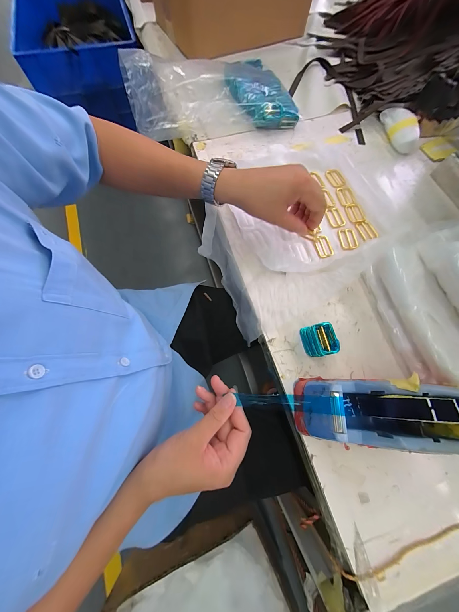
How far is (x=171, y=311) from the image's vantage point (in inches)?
17.29

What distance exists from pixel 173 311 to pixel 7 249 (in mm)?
279

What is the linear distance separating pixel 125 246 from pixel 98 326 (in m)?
1.258

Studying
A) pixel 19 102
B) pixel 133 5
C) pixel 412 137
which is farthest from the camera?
pixel 133 5

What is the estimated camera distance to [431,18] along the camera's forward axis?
1.796 feet

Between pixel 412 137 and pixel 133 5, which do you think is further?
pixel 133 5

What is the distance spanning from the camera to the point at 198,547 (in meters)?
0.581

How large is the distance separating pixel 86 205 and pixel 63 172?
1.278m

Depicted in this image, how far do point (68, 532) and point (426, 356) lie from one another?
0.428 m

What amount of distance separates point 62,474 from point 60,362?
0.087 metres

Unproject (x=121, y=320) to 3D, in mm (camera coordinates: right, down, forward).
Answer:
(-129, 17, 265)

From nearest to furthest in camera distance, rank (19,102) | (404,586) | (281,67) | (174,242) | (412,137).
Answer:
(19,102), (404,586), (412,137), (281,67), (174,242)

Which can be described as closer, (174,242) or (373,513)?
(373,513)

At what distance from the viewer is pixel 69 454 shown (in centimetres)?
18.3

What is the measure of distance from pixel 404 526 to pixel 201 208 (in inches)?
47.88

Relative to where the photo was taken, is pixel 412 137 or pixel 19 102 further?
pixel 412 137

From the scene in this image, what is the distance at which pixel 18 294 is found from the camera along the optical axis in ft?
0.556

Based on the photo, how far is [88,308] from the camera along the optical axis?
0.221m

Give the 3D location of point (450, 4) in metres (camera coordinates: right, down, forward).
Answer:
(0.534, -0.729, 0.538)

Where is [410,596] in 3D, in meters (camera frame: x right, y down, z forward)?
(0.203, 0.325, 0.250)

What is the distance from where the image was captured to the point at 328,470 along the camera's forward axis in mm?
293

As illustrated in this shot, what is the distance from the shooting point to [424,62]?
53.6cm

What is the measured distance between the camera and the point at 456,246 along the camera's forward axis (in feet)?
0.912
